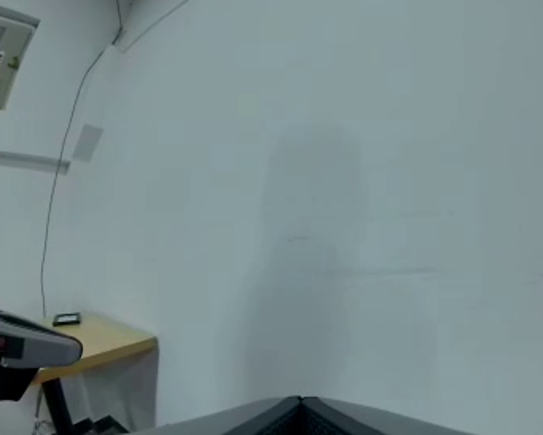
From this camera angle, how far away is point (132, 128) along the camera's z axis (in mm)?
935

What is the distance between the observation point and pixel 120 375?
3.011 feet

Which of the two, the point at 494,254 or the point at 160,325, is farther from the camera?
the point at 160,325

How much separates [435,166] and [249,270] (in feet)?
1.504

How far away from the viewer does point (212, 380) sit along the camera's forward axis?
23.81 inches

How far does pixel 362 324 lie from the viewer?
412 millimetres

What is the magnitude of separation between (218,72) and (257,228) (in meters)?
0.495

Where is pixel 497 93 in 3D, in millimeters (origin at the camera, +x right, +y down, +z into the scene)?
(404, -266, 331)

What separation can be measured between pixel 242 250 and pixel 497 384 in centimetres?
62.6

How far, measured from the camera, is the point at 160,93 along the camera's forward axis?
2.814 feet

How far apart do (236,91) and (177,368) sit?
871 mm

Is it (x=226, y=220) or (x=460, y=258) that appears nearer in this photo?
(x=460, y=258)

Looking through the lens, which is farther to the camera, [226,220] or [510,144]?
[226,220]

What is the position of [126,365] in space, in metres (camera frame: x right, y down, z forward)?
(-0.686, 0.622, 0.885)

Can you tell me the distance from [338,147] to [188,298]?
0.577 metres

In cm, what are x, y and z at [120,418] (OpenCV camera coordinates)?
(-90.1, 103.3, 94.1)

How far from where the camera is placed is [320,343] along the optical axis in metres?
0.452

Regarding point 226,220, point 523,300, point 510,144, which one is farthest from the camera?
point 226,220

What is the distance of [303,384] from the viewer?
455mm

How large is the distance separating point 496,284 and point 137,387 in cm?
129.5

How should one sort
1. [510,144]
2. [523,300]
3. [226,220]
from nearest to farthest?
[523,300] < [510,144] < [226,220]

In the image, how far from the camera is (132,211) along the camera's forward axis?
0.874m

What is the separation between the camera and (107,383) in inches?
39.52
